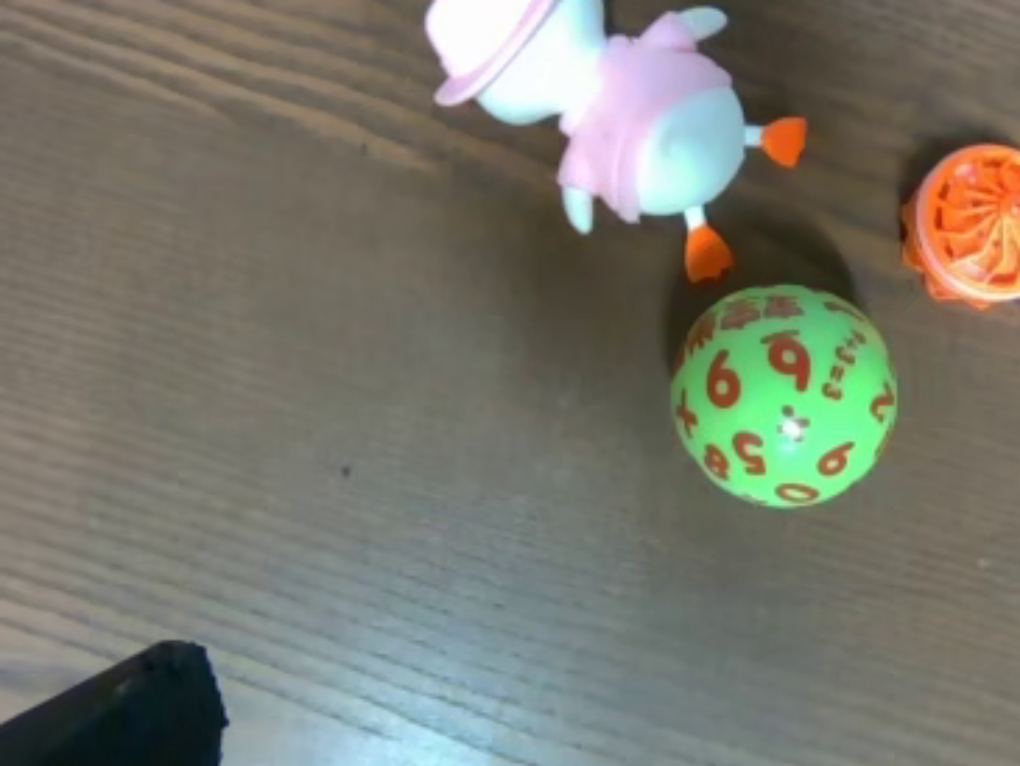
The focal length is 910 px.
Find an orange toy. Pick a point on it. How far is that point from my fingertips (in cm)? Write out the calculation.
Where the fingertips would meet: pixel (624, 695), depth ≈ 9.5 cm
Orange toy: pixel (990, 222), depth ≈ 29.4 cm
Ahead = object depth − fingertip depth = 29.4 − 9.5 = 19.9 cm
Right of the fingertips ≈ 11.7 cm
Down from the fingertips ≈ -8.3 cm
Distance = √(ahead² + right² + down²) = √(19.9² + 11.7² + (-8.3)²) = 24.5 cm
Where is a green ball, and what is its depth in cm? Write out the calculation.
Position in the image: (783, 389)
Edges: (672, 396), (895, 396)
Size in pixels = 895 − 672 = 223 px
Physical size ≈ 6.3 cm
Distance = focal length × physical size / size in pixels = 910 × 6.3 / 223 = 25.7 cm
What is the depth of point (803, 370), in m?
0.24
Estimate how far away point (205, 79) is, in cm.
30.8
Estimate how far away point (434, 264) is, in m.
0.31
